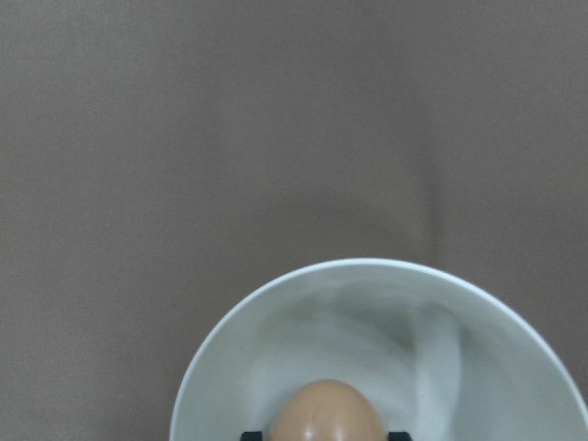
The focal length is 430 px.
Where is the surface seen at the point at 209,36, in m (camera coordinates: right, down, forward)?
(-0.036, -0.080, 0.182)

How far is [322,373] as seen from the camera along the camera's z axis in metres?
0.166

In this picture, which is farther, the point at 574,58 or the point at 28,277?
the point at 28,277

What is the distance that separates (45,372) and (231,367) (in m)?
0.098

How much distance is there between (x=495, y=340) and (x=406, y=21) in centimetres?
12.2

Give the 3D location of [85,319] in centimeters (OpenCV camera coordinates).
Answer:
(-9.2, 4.2, 18.8)

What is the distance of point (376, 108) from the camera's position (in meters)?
0.168

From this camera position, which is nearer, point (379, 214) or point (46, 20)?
point (379, 214)

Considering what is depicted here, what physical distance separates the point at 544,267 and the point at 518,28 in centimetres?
9.0

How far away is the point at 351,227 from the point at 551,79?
0.092m

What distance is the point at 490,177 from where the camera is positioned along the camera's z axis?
0.524ft

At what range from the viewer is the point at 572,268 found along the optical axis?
0.504 feet

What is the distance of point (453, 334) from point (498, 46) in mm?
109

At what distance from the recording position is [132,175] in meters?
0.186

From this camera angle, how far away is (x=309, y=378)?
0.166 metres

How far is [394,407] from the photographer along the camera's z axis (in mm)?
161

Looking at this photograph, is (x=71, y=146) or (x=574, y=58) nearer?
(x=574, y=58)

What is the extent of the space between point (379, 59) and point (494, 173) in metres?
0.062

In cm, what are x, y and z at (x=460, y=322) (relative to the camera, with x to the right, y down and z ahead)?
(5.9, 3.5, 15.1)

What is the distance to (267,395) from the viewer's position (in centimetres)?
16.7

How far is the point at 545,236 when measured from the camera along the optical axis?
0.511ft
